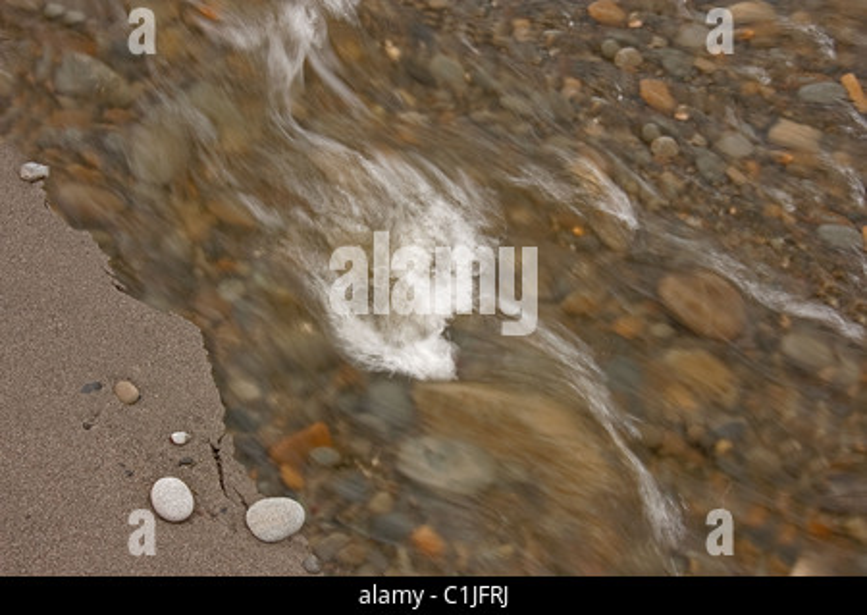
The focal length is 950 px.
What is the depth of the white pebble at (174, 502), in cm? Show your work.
Endpoints: (172, 476), (172, 523)
Actual size ≈ 11.2 cm
Size in the image = 523 - 476 = 47 px
Depth = focal length * actual size / size in the image = 950 * 11.2 / 47 = 226.4 cm
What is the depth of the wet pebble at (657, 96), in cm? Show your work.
Endpoints: (641, 79), (673, 112)
Actual size ≈ 18.1 cm
Size in the image = sqrt((673 - 641)^2 + (112 - 79)^2) = 46 px
Depth = focal length * actual size / size in the image = 950 * 18.1 / 46 = 373.8 cm
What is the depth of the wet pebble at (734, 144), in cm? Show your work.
Endpoints: (717, 138), (753, 152)
Actual size ≈ 14.6 cm
Size in the image = sqrt((753 - 717)^2 + (152 - 138)^2) = 39 px
Depth = focal length * actual size / size in the image = 950 * 14.6 / 39 = 355.6 cm
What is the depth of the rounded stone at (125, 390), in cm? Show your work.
Endpoints: (114, 391), (140, 392)
Actual size ≈ 6.7 cm
Size in the image = sqrt((140 - 114)^2 + (392 - 391)^2) = 26 px
Depth = focal length * actual size / size in the image = 950 * 6.7 / 26 = 244.8 cm
